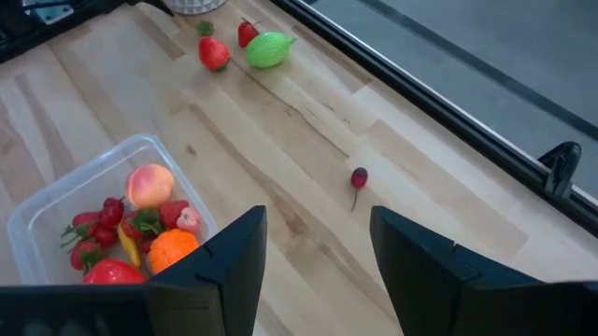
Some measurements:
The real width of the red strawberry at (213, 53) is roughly 4.7 cm.
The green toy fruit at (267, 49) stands 4.1 cm high.
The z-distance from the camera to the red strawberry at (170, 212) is 33.9 cm.
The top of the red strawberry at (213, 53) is 4.0 cm above the table.
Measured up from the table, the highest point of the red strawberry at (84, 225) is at 3.3 cm.
